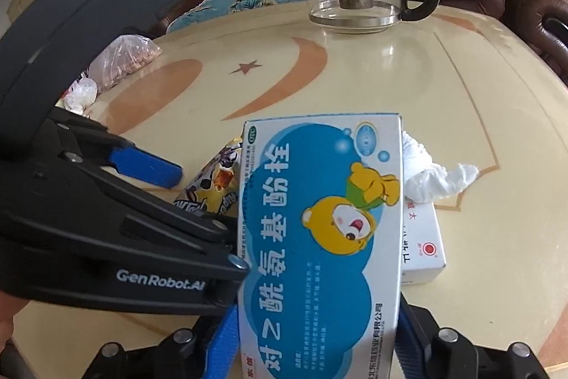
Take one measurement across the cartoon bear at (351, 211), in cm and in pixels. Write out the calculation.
Real size ≈ 3.3 cm
Edges: (319, 243), (390, 174)
Size in the image = √((390 - 319)² + (243 - 174)²) = 99 px
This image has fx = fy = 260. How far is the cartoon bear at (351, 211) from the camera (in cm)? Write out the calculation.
Distance = focal length · real size / size in the image = 260 · 3.3 / 99 = 8.7 cm
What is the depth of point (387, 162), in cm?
8.5
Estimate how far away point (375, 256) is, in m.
0.08
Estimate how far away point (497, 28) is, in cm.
32.2
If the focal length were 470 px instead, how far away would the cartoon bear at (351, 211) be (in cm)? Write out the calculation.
Distance = focal length · real size / size in the image = 470 · 3.3 / 99 = 15.7 cm
